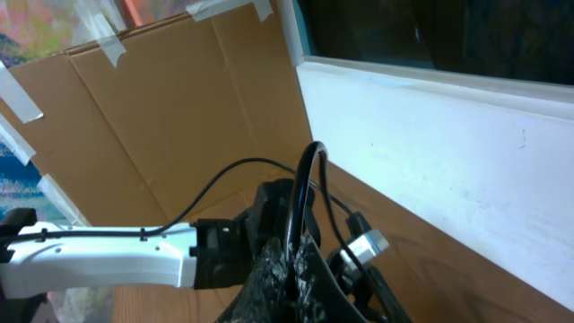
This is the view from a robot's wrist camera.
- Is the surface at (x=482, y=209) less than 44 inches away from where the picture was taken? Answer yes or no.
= Yes.
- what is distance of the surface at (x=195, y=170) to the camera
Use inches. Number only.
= 39.4
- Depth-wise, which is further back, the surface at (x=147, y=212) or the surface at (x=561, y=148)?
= surface at (x=147, y=212)
